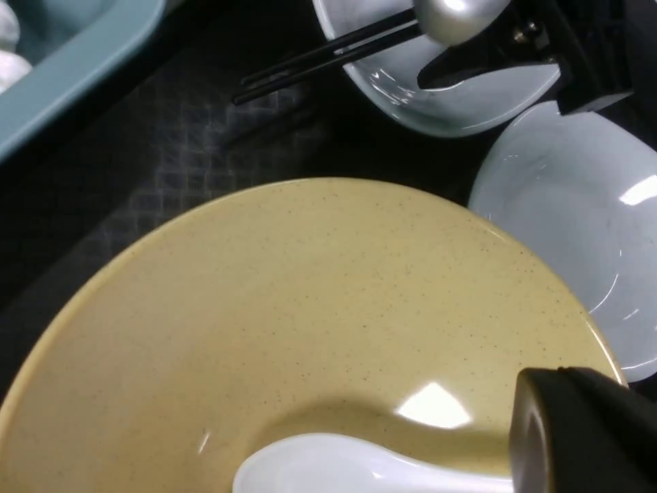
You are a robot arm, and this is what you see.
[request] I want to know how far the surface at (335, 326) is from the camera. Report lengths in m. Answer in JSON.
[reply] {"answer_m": 0.251}
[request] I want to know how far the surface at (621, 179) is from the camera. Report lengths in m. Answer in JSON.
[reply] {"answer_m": 0.321}
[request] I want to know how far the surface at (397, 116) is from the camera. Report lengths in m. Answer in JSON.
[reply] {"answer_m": 0.286}
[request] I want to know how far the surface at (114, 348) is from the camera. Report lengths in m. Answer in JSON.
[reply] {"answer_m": 0.197}
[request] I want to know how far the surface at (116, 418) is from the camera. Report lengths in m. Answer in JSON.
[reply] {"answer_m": 0.205}
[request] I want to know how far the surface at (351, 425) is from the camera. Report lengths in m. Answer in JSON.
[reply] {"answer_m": 0.266}
